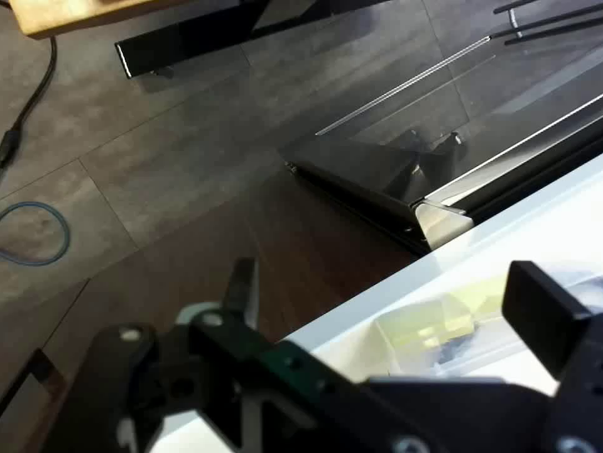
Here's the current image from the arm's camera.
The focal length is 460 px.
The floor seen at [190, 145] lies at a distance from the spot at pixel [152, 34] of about 25.4 centimetres.
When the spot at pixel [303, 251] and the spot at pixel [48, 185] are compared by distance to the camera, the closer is the spot at pixel [303, 251].
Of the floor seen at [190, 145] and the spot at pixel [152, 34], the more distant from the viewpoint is the floor seen at [190, 145].
